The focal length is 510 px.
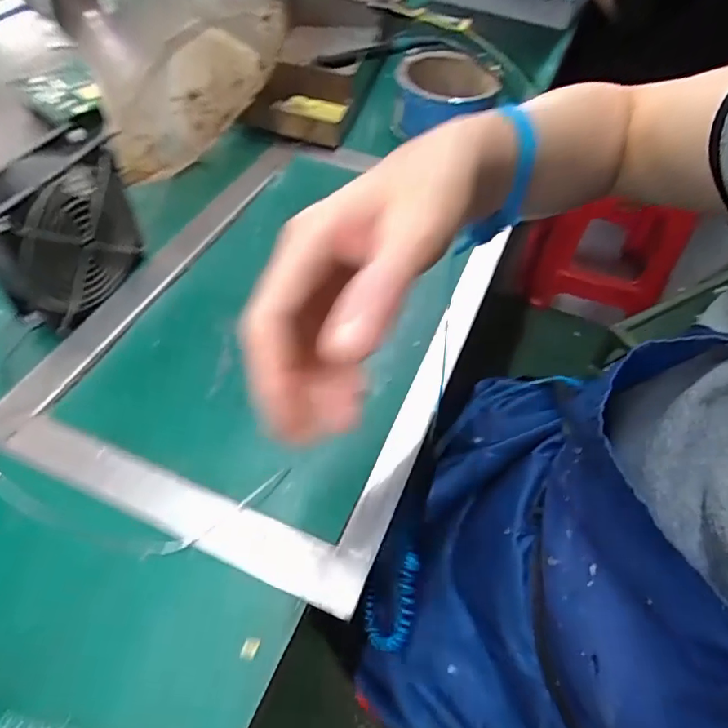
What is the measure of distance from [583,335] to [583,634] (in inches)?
53.09

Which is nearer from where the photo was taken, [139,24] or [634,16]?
[139,24]

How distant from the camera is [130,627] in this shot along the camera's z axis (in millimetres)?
294

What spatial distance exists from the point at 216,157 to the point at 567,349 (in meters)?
1.200

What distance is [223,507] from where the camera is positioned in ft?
1.091

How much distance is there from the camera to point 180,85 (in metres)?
0.562

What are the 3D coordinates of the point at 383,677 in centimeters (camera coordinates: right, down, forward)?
(1.8, 28.7, 46.4)

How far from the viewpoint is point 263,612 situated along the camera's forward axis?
0.976ft

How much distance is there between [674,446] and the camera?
22.5 centimetres

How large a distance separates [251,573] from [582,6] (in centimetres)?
108.0

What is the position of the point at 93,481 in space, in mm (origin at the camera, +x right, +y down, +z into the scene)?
(-182, 79, 341)

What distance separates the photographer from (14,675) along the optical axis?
0.908 feet

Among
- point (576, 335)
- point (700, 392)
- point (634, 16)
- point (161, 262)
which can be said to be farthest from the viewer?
point (576, 335)

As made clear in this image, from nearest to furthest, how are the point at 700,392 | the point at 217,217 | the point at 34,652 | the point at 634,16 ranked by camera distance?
the point at 700,392 → the point at 34,652 → the point at 217,217 → the point at 634,16

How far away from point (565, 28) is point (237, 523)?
1010mm

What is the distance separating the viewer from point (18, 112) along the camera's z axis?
63.3cm

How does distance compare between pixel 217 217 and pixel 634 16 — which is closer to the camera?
pixel 217 217

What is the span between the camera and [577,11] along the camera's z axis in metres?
0.904

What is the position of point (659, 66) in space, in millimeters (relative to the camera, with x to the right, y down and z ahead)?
(596, -601, 1022)

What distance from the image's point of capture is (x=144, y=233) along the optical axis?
484mm

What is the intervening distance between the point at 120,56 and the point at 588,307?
1391mm

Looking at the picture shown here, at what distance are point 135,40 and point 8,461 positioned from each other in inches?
14.68

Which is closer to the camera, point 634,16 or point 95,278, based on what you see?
point 95,278
